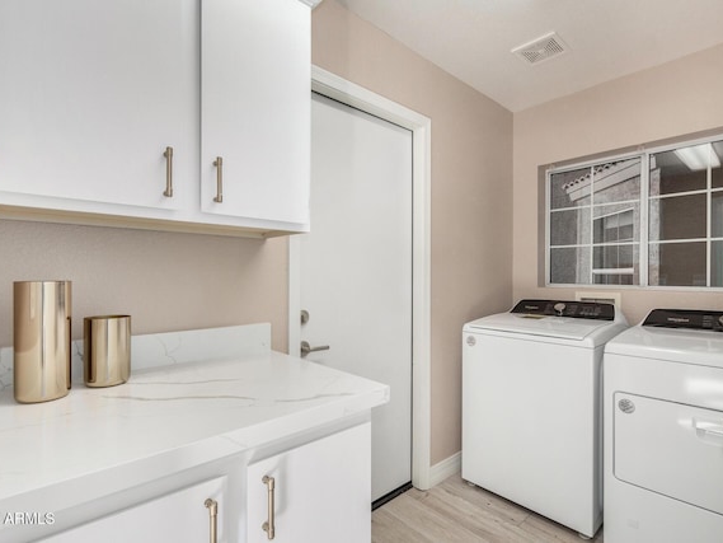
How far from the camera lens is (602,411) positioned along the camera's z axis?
1779 mm

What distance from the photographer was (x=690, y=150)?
85.9 inches

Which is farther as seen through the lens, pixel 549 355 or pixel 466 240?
pixel 466 240

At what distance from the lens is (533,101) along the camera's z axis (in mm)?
2624

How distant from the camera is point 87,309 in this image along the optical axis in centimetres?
116

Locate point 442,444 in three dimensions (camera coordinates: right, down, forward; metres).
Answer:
(0.49, 1.04, 2.27)

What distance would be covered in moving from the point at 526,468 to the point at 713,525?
0.72m

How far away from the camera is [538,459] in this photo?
189 cm

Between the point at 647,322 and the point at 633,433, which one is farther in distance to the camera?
the point at 647,322

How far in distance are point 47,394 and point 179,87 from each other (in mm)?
835

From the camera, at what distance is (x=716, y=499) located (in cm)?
140

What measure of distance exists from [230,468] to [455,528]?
153 centimetres

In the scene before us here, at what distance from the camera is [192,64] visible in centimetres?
106

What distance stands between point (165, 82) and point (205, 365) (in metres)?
0.85

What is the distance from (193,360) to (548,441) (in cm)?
168

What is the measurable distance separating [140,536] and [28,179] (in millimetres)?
750

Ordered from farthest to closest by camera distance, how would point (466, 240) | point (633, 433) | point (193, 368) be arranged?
point (466, 240) > point (633, 433) > point (193, 368)

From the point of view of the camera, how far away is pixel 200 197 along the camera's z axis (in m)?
1.07

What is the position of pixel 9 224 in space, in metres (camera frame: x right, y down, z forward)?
(-0.95, -0.13, 1.06)

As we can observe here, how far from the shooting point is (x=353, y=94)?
5.92 ft

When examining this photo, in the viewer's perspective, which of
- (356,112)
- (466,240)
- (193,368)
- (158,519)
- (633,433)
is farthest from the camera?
(466,240)

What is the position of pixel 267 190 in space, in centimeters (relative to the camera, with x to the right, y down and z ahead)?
(-29, -25, 120)

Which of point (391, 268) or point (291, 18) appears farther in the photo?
point (391, 268)
